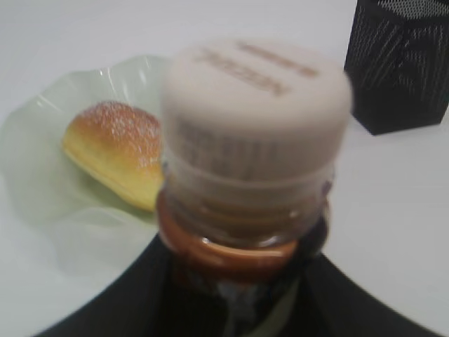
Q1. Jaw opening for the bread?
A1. 6 centimetres

